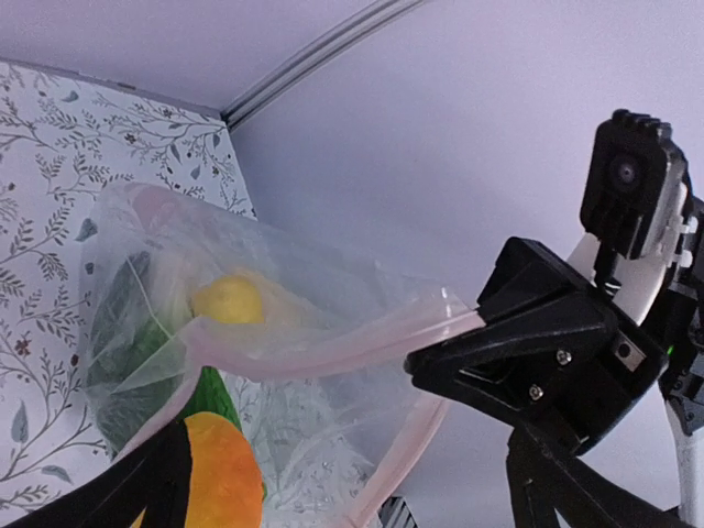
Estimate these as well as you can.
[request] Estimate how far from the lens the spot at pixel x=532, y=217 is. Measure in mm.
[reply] Approx. 451 mm.
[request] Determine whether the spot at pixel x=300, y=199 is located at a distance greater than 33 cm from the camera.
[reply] Yes.
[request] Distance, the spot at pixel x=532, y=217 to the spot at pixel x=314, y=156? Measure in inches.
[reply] Approx. 13 in.
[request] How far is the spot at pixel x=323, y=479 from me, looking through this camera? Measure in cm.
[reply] Approx. 43 cm.
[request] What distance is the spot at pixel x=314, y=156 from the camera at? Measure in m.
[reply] Approx. 0.57 m.
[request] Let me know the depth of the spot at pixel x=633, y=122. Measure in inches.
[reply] Approx. 4 in.
